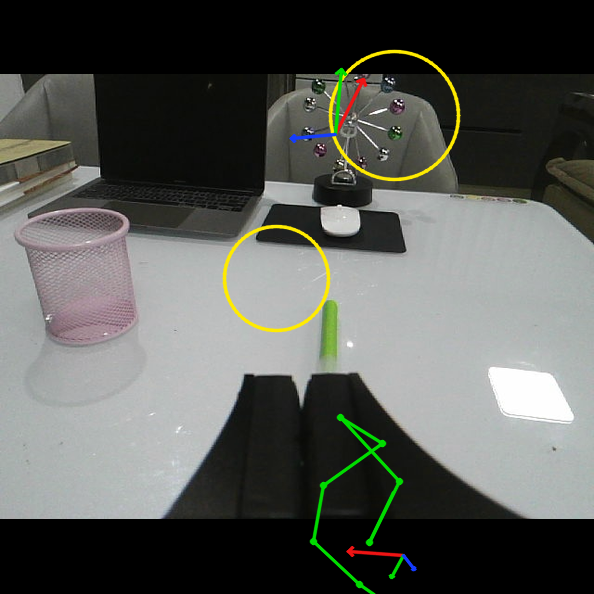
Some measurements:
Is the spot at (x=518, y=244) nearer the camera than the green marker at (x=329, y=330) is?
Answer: No
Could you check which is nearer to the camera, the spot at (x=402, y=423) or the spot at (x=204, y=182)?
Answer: The spot at (x=402, y=423)
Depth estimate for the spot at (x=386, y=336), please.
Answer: 0.441 m
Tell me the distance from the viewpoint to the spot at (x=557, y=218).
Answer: 0.768 m
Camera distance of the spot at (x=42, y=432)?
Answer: 0.323 m
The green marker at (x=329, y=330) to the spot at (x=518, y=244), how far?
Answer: 0.389 m
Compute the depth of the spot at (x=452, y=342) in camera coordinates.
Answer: 0.437 m
